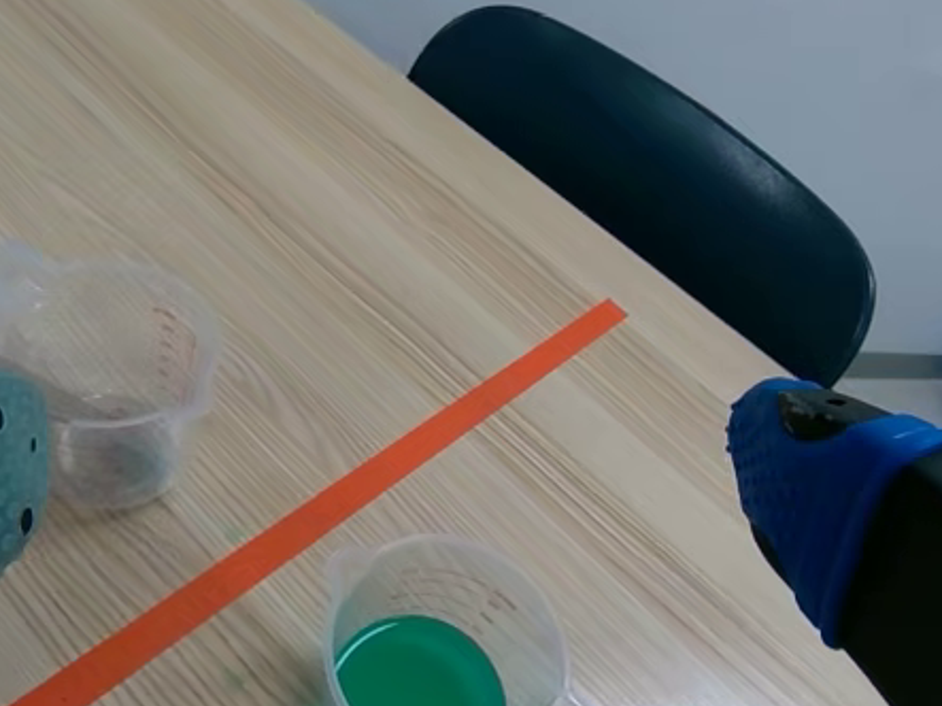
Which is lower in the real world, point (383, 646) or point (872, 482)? point (383, 646)
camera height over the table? 36.8 centimeters
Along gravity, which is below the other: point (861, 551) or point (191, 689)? point (191, 689)
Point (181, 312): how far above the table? 7.1 centimeters
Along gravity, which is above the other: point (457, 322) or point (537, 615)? point (537, 615)
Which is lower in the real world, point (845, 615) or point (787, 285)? point (787, 285)
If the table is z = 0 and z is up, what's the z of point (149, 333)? 4.7 centimeters
